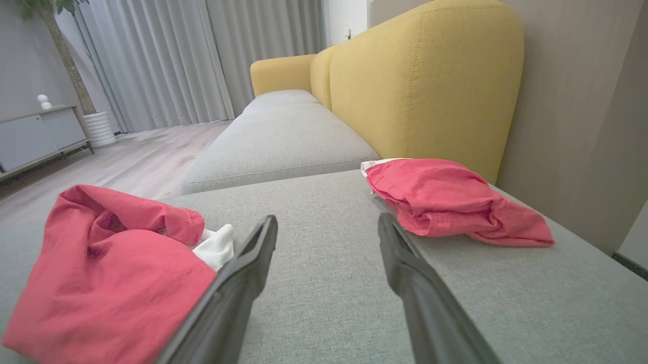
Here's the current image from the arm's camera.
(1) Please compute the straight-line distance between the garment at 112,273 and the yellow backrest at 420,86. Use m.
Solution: 0.612 m
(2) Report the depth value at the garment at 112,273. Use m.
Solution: 0.209 m
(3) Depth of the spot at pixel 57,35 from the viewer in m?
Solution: 2.248 m
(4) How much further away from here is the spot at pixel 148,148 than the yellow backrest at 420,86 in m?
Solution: 1.841 m
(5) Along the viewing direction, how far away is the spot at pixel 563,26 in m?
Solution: 0.475 m
